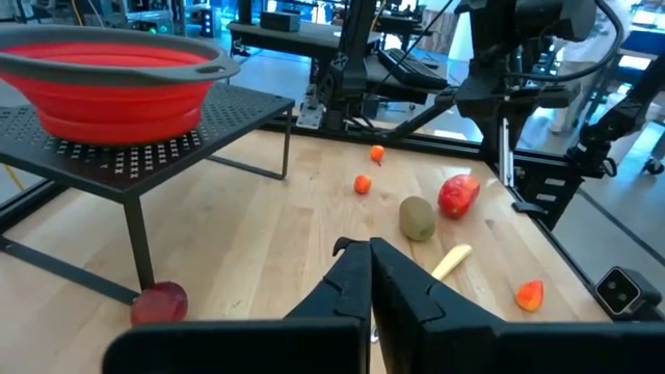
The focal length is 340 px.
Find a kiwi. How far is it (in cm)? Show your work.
Pixel: (418, 219)
Endpoints: (417, 196), (417, 241)
Apparent span = 241 - 196 = 45 px
Real span ≈ 6.6 cm
Depth = focal length · real span / apparent span = 340 · 6.6 / 45 = 49.9 cm
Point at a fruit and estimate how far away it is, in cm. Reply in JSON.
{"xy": [456, 194], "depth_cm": 53.1}
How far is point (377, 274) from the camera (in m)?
0.085
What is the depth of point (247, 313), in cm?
33.8
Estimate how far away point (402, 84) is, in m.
1.106
